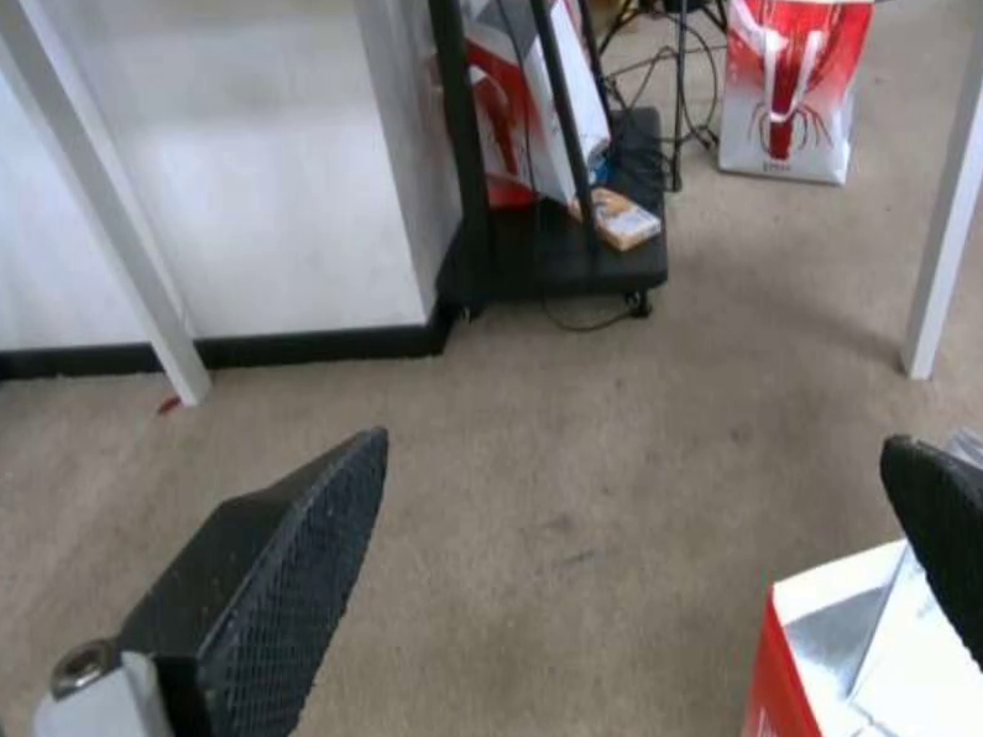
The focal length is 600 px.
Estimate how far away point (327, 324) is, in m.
1.06
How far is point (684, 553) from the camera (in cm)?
75.2
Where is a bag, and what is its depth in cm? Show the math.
Position in the image: (795, 31)
Opposite edges: (727, 67), (852, 82)
Apparent span = sqrt((852 - 727)^2 + (82 - 67)^2) = 126 px
Actual span ≈ 26.1 cm
Depth = focal length * actual span / apparent span = 600 * 26.1 / 126 = 124.3 cm
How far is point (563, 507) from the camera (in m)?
0.82
